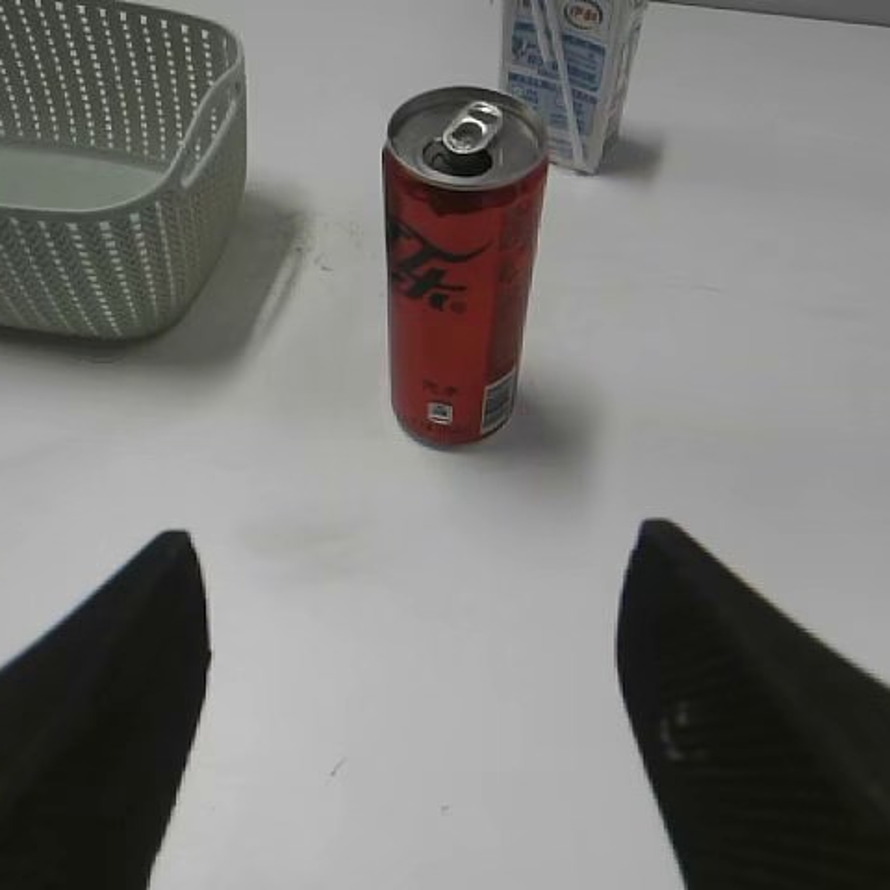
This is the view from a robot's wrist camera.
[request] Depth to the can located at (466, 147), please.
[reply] 291 mm.
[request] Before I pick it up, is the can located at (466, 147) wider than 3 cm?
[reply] Yes.
